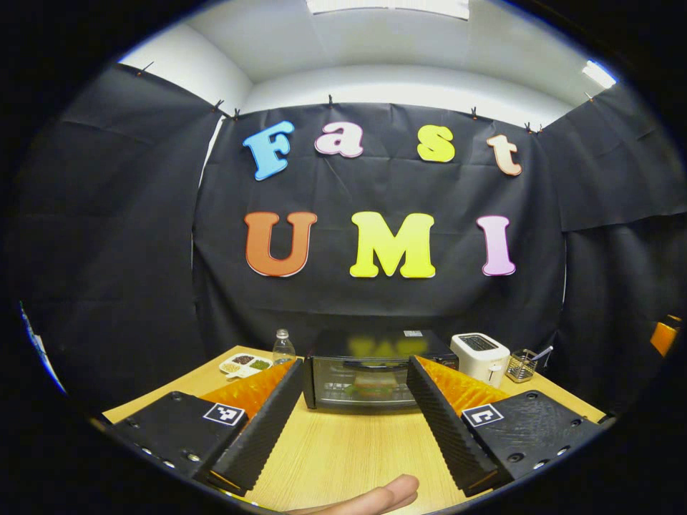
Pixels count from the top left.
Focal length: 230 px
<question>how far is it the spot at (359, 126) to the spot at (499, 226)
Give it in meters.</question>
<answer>0.814</answer>
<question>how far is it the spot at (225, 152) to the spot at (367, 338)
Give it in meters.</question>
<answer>1.081</answer>
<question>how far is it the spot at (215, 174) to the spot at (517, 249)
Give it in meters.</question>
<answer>1.381</answer>
